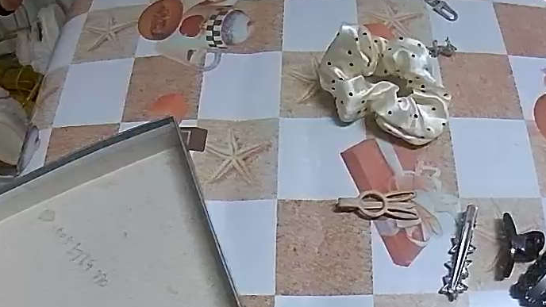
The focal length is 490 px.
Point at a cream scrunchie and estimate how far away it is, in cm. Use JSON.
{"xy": [356, 58], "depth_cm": 32.8}
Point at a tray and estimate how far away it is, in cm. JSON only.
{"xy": [91, 262], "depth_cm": 32.0}
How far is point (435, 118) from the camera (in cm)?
34.2
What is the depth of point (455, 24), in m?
0.389
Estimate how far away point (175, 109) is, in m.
0.367
